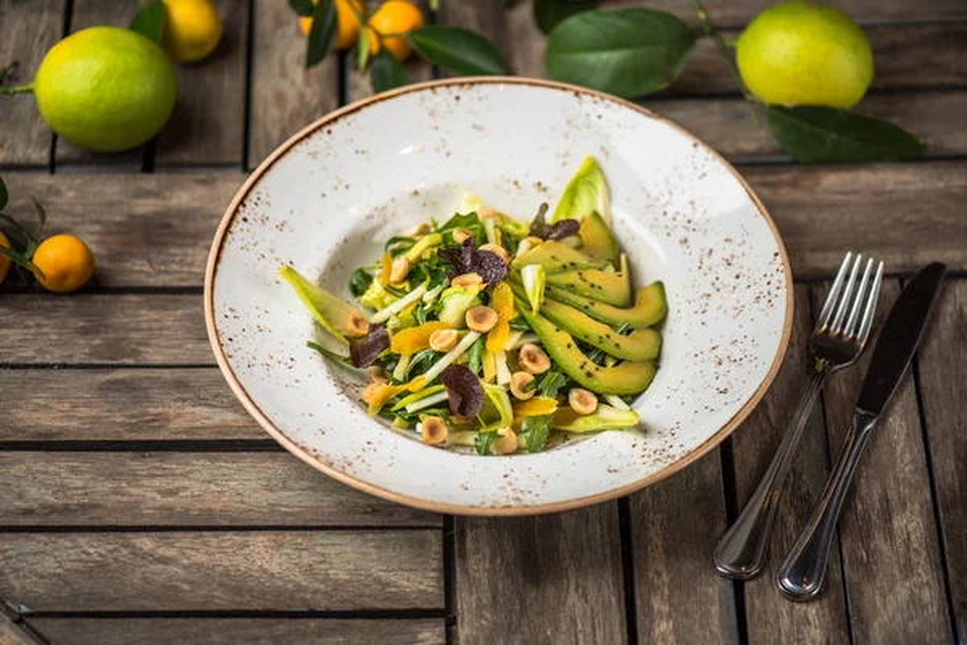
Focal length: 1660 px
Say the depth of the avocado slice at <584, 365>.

The avocado slice at <584, 365> sits about 30.2 in away.

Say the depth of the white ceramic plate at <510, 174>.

The white ceramic plate at <510, 174> sits about 33.5 in away.

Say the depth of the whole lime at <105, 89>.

The whole lime at <105, 89> sits about 33.5 in away.

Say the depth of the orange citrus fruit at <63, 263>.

The orange citrus fruit at <63, 263> sits about 32.4 in away.

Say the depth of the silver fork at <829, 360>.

The silver fork at <829, 360> sits about 32.5 in away.

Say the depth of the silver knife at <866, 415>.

The silver knife at <866, 415> sits about 31.7 in away.

